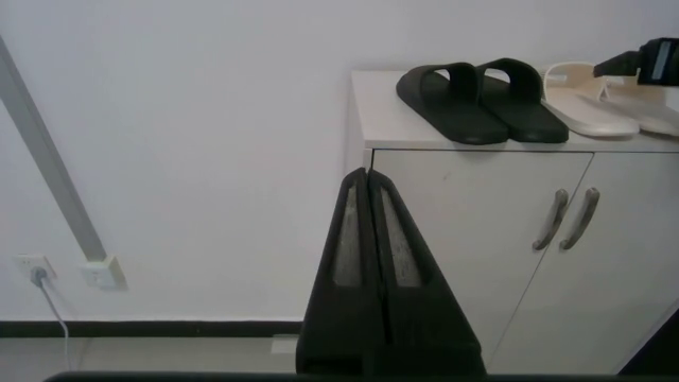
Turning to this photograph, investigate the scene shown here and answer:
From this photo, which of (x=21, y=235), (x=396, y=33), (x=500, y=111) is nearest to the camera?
(x=500, y=111)

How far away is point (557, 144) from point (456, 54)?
282 mm

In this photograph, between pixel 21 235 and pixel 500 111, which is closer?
pixel 500 111

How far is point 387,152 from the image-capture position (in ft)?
1.093

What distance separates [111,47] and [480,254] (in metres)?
0.621

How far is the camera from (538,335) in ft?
1.782

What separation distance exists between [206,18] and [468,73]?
1.284ft

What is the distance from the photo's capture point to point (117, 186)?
66.1 cm

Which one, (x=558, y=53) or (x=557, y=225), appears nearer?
(x=557, y=225)

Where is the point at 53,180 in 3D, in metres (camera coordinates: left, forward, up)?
(0.530, 0.634, 0.027)

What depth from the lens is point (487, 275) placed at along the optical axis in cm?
45.3

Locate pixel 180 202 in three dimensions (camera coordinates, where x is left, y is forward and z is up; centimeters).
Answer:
(31.4, 68.5, -1.4)

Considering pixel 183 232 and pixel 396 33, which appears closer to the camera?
pixel 396 33

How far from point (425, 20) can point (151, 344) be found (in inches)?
38.83

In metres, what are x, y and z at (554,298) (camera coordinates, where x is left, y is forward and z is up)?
(-0.313, 0.489, -0.149)

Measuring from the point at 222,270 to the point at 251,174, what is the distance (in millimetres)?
272

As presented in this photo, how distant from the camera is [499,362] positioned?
586 mm

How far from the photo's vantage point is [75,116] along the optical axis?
0.586 meters

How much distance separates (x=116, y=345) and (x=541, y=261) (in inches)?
39.64

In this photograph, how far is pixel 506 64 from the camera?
1.338ft

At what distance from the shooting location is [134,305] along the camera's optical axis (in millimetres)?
851

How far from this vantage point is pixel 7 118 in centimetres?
57.9

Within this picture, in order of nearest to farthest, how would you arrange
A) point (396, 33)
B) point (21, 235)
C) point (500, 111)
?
point (500, 111)
point (396, 33)
point (21, 235)
